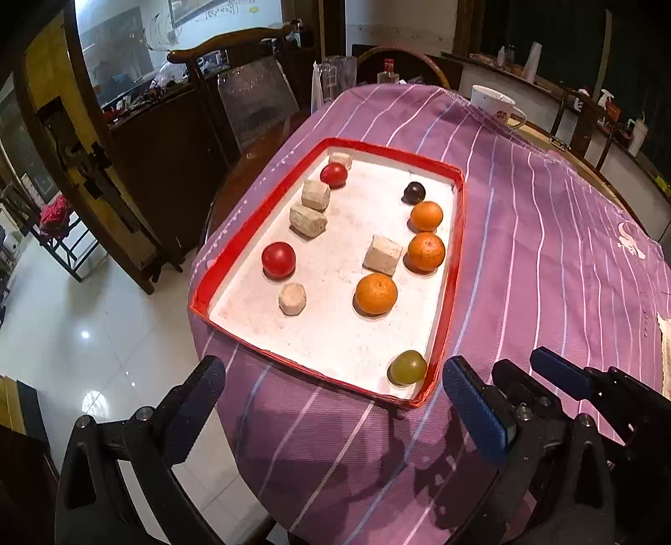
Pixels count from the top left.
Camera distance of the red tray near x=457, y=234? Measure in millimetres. 243
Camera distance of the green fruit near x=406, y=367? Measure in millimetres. 172
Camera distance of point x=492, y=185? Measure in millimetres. 316
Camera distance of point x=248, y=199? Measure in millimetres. 316
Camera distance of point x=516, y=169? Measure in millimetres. 350
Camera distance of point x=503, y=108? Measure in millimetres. 349
